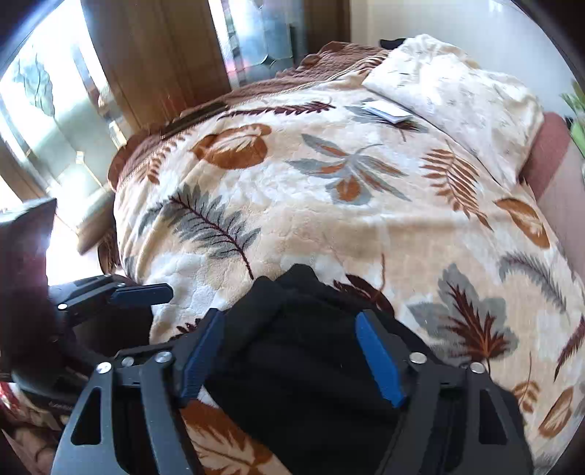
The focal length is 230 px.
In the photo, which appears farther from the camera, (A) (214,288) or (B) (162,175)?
(B) (162,175)

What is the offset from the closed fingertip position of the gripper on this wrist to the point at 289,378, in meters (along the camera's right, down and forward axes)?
(-0.001, 0.061, 0.024)

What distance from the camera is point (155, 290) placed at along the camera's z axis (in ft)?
0.575

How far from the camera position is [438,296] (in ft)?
0.643

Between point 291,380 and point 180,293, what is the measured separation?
0.145 metres

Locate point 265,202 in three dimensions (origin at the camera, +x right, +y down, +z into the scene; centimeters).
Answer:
(-2.7, -5.8, 25.8)

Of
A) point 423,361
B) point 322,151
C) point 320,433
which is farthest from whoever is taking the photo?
point 322,151

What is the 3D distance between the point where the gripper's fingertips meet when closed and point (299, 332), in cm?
4.6

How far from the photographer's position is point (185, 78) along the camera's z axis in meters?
0.566

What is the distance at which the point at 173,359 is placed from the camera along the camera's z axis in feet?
0.230

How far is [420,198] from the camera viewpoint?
9.97 inches

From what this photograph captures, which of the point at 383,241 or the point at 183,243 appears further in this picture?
the point at 183,243

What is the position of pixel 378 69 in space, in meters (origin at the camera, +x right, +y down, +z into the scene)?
(0.207, -0.423, 0.361)

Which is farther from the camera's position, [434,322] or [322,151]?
[322,151]

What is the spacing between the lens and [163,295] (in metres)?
0.181

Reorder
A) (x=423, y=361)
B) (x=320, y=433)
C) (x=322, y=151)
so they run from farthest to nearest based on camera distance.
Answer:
(x=322, y=151)
(x=320, y=433)
(x=423, y=361)

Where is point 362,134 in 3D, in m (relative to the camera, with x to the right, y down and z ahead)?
(0.119, -0.192, 0.317)

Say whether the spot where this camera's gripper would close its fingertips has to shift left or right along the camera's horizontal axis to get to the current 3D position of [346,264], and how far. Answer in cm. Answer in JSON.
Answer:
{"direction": "right", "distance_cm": 5.4}

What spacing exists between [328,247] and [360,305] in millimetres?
63

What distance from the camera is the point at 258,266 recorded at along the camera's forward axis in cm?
21.3

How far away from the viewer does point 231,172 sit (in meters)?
0.286

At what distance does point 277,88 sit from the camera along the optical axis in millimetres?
429

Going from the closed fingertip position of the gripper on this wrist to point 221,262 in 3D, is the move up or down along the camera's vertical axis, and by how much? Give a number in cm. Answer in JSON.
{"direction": "up", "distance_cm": 2.5}

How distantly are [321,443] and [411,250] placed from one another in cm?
20.7

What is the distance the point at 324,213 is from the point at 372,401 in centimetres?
17.6

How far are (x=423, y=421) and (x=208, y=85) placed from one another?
3.187 ft

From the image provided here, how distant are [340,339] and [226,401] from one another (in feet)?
0.334
